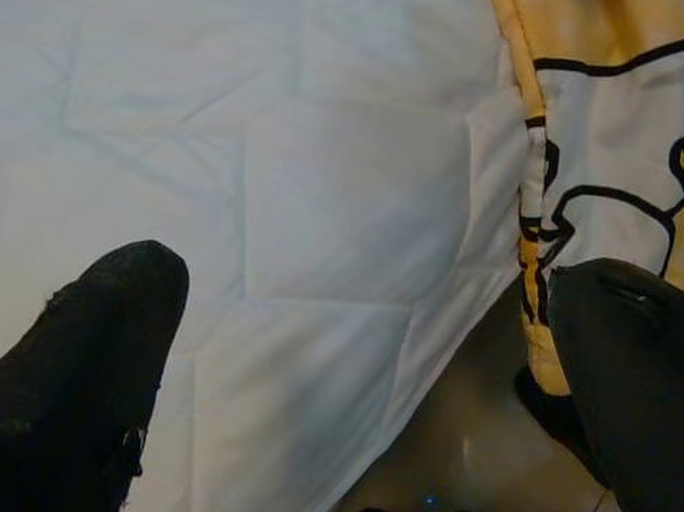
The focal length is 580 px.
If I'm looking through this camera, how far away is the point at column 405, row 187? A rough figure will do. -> Around 27 centimeters.
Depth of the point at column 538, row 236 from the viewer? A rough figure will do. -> Around 33 centimeters.
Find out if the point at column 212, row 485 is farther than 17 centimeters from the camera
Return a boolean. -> True
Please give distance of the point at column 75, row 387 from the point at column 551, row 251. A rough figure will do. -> Around 31 centimeters.
